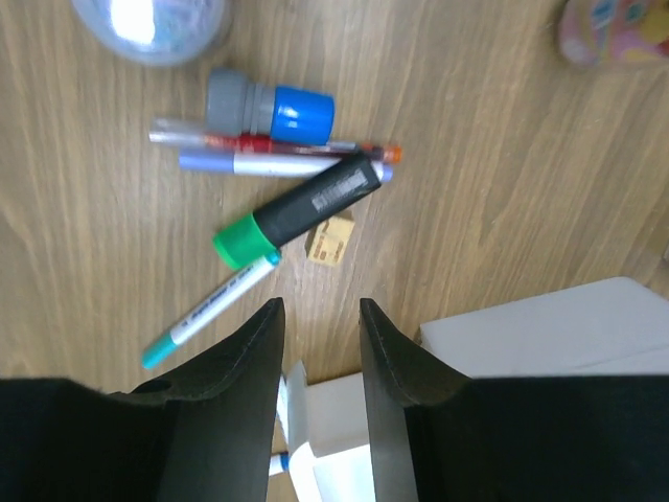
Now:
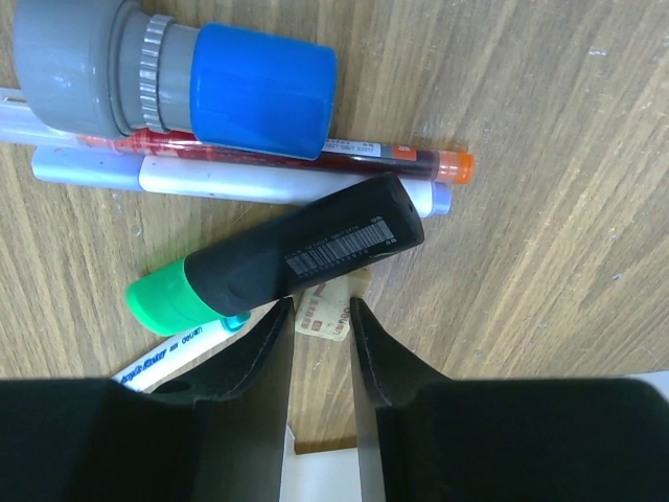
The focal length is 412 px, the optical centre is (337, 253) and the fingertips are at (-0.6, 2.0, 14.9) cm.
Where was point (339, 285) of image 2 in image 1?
[336, 224]
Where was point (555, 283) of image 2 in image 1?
[460, 228]
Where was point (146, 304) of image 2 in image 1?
[227, 243]
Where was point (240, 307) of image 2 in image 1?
[284, 238]
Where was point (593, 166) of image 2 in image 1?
[462, 153]
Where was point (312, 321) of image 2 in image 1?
[320, 252]
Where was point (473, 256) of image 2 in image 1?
[410, 211]
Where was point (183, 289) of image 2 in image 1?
[251, 228]
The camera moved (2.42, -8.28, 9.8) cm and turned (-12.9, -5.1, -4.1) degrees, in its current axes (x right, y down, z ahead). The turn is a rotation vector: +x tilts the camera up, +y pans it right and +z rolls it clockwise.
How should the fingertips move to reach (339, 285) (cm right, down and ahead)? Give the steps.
Same point in image 1: (336, 224)
Lens distortion: small
Without the rotation = (336, 224) rotated by (12.9, 5.1, 4.1) degrees = (379, 129)
Shift in y = 129 − 285 = -156 px
Pixels from centre = 129 − 253 = -124 px
Depth = (focal length × move down − pixels from centre × move ahead) ÷ shift = (412 × (-8.28) − (-124) × 9.8) ÷ (-156) = (-3411.36 − (-1215.2)) ÷ (-156) = -2196.16 ÷ (-156) = 14.1 cm
Right of the camera = (x − centre x) × depth ÷ focal length = (339 − 337) × 14.1 ÷ 412 = 0.1 cm
Down from the camera = (y − centre y) × depth ÷ focal length = (285 − 253) × 14.1 ÷ 412 = 1.1 cm
From the fingertips = (right, down, depth) − fingertips = (0.1, 1.1, 14.1) − (-0.6, 2.0, 14.9) = (0.7, -0.9, -0.8) cm
Is that point where the fingertips would close? maybe
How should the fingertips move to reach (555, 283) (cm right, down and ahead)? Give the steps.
Same point in image 1: (460, 228)
Lens distortion: small
Without the rotation = (460, 228) rotated by (12.9, 5.1, 4.1) degrees = (512, 141)
Shift in y = 141 − 283 = -142 px
Pixels from centre = 141 − 253 = -112 px
Depth = (focal length × move down − pixels from centre × move ahead) ÷ shift = (412 × (-8.28) − (-112) × 9.8) ÷ (-142) = (-3411.36 − (-1097.6)) ÷ (-142) = -2313.76 ÷ (-142) = 16.3 cm
Right of the camera = (x − centre x) × depth ÷ focal length = (555 − 337) × 16.3 ÷ 412 = 8.6 cm
Down from the camera = (y − centre y) × depth ÷ focal length = (283 − 253) × 16.3 ÷ 412 = 1.2 cm
From the fingertips = (right, down, depth) − fingertips = (8.6, 1.2, 16.3) − (-0.6, 2.0, 14.9) = (9.2, -0.8, 1.4) cm
Is that point where the fingertips would close? no
